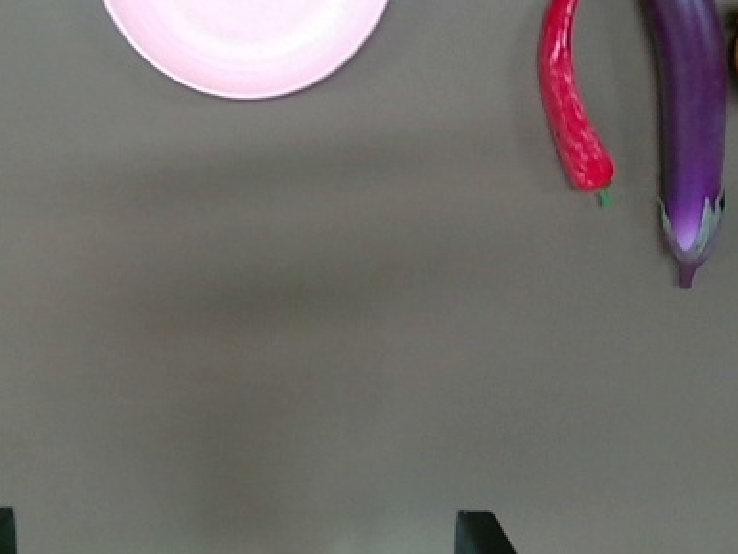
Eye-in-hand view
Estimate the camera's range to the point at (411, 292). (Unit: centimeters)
58.0 cm
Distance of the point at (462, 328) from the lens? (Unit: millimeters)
597 mm
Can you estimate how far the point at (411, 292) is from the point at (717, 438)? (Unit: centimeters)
29.4 cm
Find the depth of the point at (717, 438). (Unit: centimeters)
65.7 cm
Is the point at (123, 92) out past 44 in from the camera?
No
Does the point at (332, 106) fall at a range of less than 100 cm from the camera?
Yes
